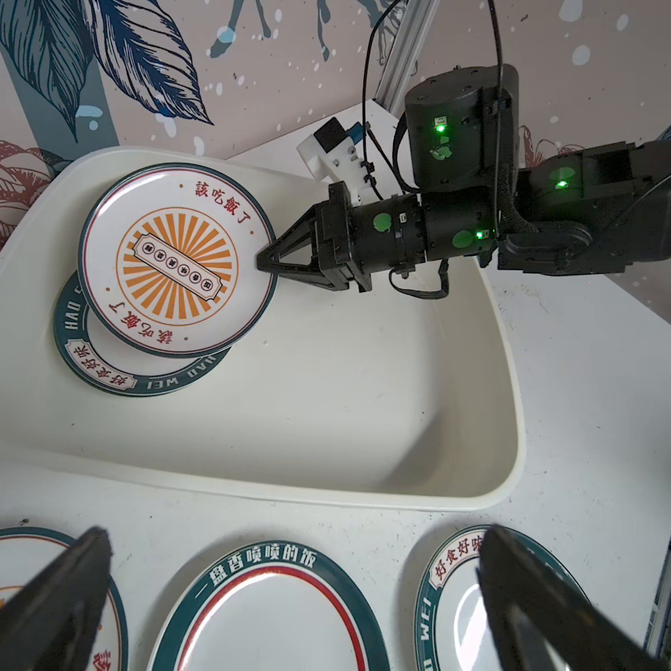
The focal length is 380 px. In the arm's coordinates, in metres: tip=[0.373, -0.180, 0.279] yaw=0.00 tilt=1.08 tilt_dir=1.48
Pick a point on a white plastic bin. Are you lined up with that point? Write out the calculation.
White plastic bin: at (223, 482)
Spot straight below the gripper: (236, 590)
Error right in the picture: about -0.018 m
Error up in the picture: about 0.056 m
Picture right, in the arm's axes = (cos(yaw), sin(yaw)) = (cos(0.00), sin(0.00)) = (1.000, 0.000)
Picture up, in the arm's axes = (-sin(yaw), cos(yaw)) = (0.000, 1.000)
Move = error right * picture right + error up * picture up = -0.018 * (1.000, 0.000) + 0.056 * (0.000, 1.000) = (-0.018, 0.056) m
Goal = tip + move = (0.373, -0.180) + (-0.018, 0.056) = (0.355, -0.124) m
Length of the move = sqrt((-0.018)^2 + 0.056^2) = 0.059 m
Lined up (within 0.02 m)? 0.059 >= 0.02, so no
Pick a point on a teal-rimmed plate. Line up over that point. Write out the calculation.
Teal-rimmed plate: at (131, 372)
Spot straight below the gripper: (236, 590)
Error right in the picture: about -0.114 m
Error up in the picture: about 0.164 m
Picture right, in the arm's axes = (cos(yaw), sin(yaw)) = (cos(0.00), sin(0.00)) = (1.000, 0.000)
Picture up, in the arm's axes = (-sin(yaw), cos(yaw)) = (0.000, 1.000)
Move = error right * picture right + error up * picture up = -0.114 * (1.000, 0.000) + 0.164 * (0.000, 1.000) = (-0.114, 0.164) m
Goal = tip + move = (0.373, -0.180) + (-0.114, 0.164) = (0.259, -0.016) m
Length of the move = sqrt((-0.114)^2 + 0.164^2) = 0.200 m
Lined up before moving (within 0.02 m)? 0.200 >= 0.02, so no
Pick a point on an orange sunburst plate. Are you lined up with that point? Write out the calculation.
Orange sunburst plate: at (174, 261)
Spot straight below the gripper: (236, 590)
Error right in the picture: about -0.086 m
Error up in the picture: about 0.256 m
Picture right, in the arm's axes = (cos(yaw), sin(yaw)) = (cos(0.00), sin(0.00)) = (1.000, 0.000)
Picture up, in the arm's axes = (-sin(yaw), cos(yaw)) = (0.000, 1.000)
Move = error right * picture right + error up * picture up = -0.086 * (1.000, 0.000) + 0.256 * (0.000, 1.000) = (-0.086, 0.256) m
Goal = tip + move = (0.373, -0.180) + (-0.086, 0.256) = (0.287, 0.076) m
Length of the move = sqrt((-0.086)^2 + 0.256^2) = 0.270 m
Lined up (within 0.02 m)? 0.270 >= 0.02, so no
